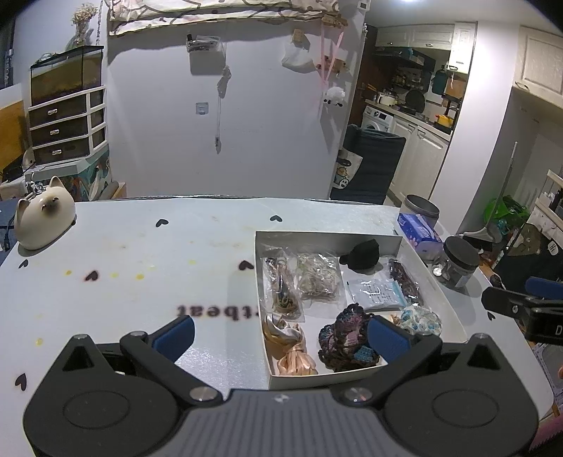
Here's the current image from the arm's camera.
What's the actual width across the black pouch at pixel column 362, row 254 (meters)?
approximately 0.074m

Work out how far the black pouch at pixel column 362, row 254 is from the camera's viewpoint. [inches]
approximately 18.6in

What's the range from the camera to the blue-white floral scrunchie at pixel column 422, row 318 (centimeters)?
approximately 34.7cm

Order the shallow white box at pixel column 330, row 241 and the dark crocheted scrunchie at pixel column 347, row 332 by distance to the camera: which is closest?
the dark crocheted scrunchie

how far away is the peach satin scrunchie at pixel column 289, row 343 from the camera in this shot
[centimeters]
approximately 31.8cm

